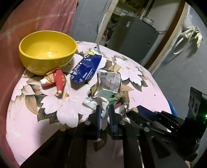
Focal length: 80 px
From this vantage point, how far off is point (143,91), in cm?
20.9
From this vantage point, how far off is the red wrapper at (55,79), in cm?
11.7
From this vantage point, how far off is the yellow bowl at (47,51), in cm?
16.4
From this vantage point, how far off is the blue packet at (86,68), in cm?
16.9
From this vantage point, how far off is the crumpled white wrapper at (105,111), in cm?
12.2
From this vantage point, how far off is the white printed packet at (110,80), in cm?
13.2
